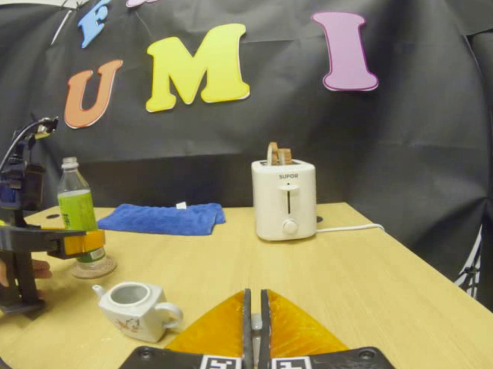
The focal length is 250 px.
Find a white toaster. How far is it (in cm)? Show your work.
Pixel: (283, 183)
Edges: (253, 201), (316, 197)
Apparent span = sqrt((316 - 253)^2 + (201 - 197)^2) = 63 px
Actual span ≈ 12.8 cm
Depth = focal length * actual span / apparent span = 250 * 12.8 / 63 = 50.8 cm
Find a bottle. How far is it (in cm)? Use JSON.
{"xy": [95, 264], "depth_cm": 35.3}
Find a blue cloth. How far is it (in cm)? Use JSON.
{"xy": [172, 221], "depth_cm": 62.9}
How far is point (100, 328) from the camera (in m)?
0.21
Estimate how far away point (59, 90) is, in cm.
83.1
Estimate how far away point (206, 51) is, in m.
0.66
